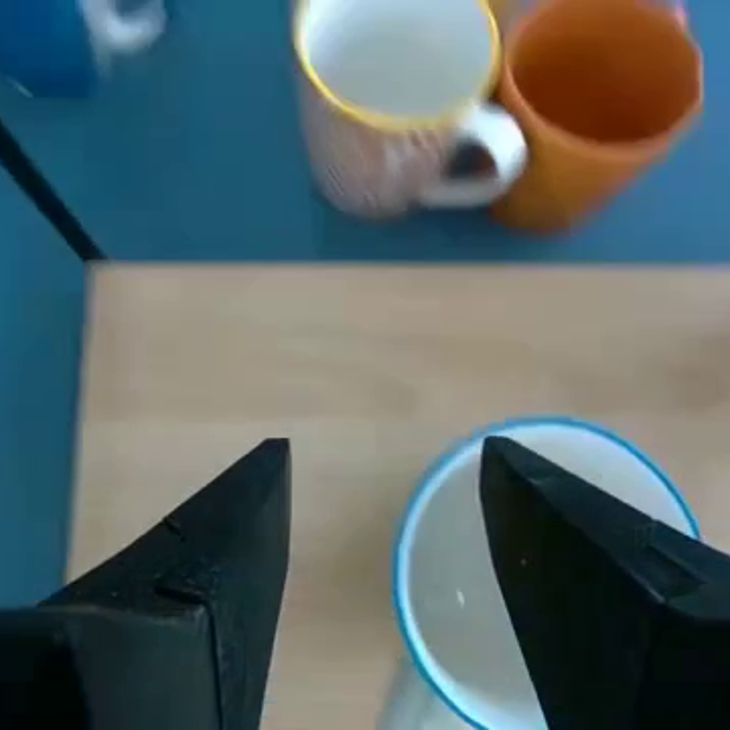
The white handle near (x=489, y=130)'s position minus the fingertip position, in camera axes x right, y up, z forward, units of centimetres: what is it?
5.2, 11.3, 16.3
